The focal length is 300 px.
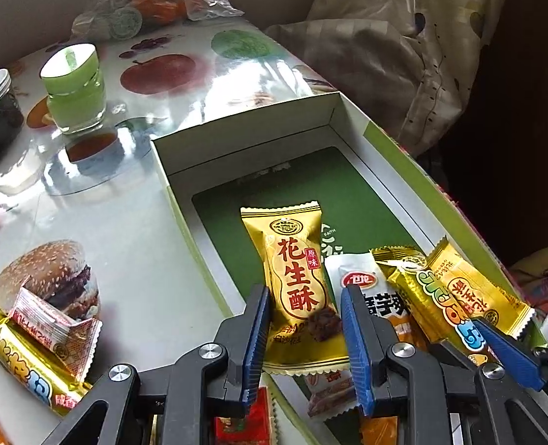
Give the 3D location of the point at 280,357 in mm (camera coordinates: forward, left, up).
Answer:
(112, -2, -54)

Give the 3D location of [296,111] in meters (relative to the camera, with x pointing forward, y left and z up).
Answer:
(0.213, -0.016, 0.082)

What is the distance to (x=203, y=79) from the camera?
0.885ft

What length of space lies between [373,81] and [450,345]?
49.8 centimetres

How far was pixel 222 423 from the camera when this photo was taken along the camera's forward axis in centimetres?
11.4

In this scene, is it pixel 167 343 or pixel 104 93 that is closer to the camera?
pixel 167 343

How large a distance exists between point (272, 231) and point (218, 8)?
0.330m

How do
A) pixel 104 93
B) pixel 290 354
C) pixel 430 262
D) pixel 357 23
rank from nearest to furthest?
pixel 290 354
pixel 430 262
pixel 104 93
pixel 357 23

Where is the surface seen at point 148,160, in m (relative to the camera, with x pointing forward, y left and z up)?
(0.207, 0.094, 0.045)

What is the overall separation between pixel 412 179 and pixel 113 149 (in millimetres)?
224

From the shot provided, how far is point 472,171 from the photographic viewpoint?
0.721 metres

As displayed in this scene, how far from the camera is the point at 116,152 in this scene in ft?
0.683

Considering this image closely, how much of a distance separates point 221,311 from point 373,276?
0.089 metres

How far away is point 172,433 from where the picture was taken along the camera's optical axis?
0.168 feet

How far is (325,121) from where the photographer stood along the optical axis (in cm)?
23.6

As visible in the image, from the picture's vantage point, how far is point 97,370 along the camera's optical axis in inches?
5.04

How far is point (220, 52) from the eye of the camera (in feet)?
0.994

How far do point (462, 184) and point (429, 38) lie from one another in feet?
1.623

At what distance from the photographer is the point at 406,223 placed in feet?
0.649

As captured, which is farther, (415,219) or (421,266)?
(415,219)

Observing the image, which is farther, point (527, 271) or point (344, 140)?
point (527, 271)

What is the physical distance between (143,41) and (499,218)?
0.954 metres

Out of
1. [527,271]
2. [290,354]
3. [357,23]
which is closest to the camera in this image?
[290,354]
